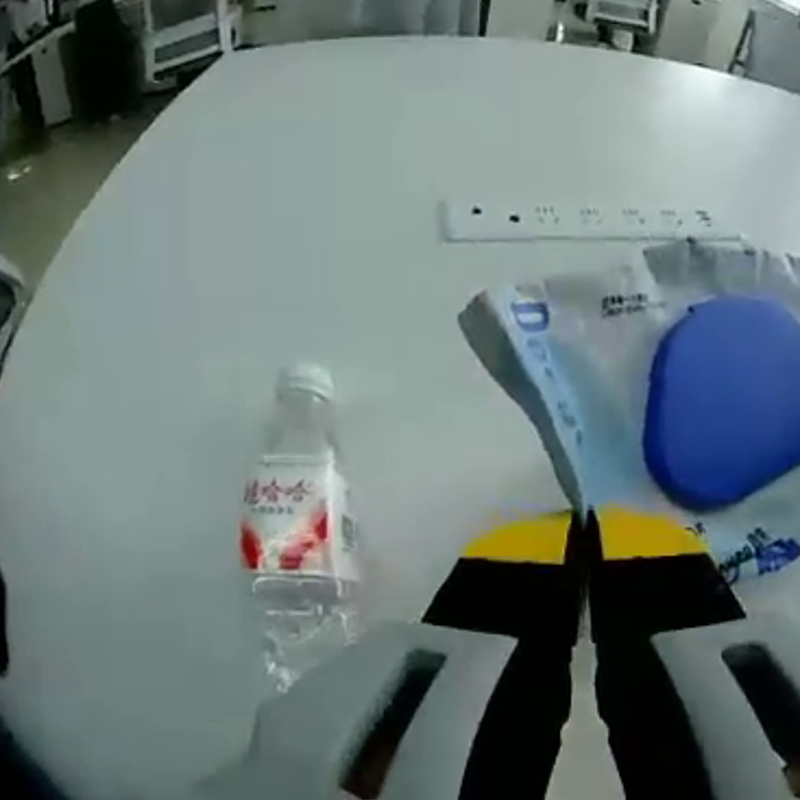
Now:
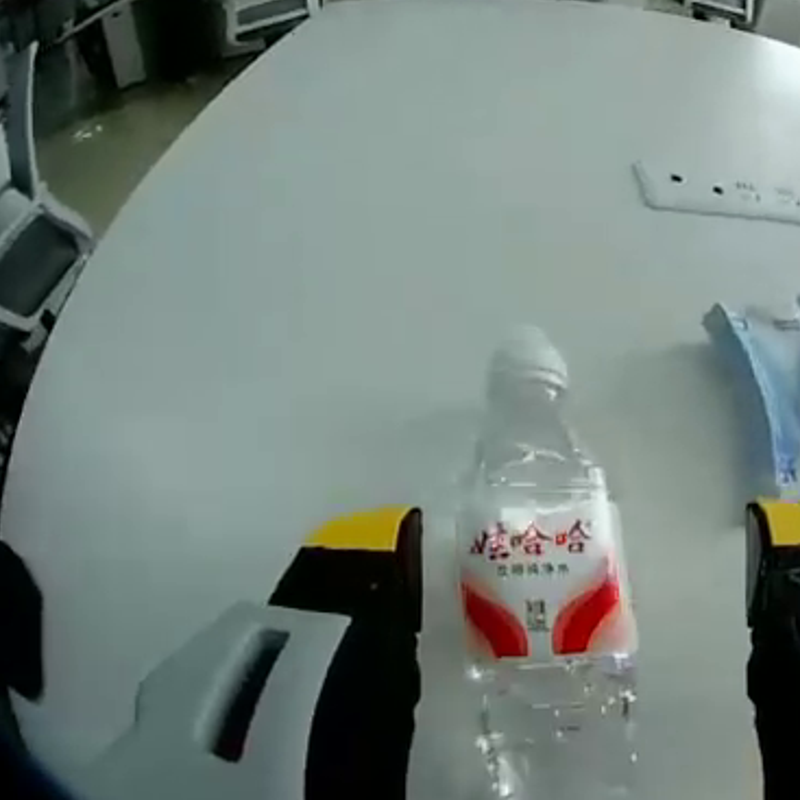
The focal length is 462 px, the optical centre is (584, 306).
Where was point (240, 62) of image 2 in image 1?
[157, 101]
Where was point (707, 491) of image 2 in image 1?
[454, 477]
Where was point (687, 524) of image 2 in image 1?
[435, 503]
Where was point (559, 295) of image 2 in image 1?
[354, 323]
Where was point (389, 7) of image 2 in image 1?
[273, 58]
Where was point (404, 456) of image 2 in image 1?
[237, 450]
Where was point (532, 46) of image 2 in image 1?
[386, 93]
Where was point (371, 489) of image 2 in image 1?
[216, 474]
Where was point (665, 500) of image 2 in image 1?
[418, 483]
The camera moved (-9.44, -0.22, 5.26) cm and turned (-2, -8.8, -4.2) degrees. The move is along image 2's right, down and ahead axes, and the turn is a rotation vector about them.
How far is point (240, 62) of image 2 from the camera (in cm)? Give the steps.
In image 1: (157, 101)
Lens distortion: too large to triangulate
Depth by eye ≈ 206.3 cm
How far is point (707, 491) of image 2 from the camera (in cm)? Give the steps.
In image 1: (454, 477)
Lens distortion: too large to triangulate
Depth by eye ≈ 18.8 cm
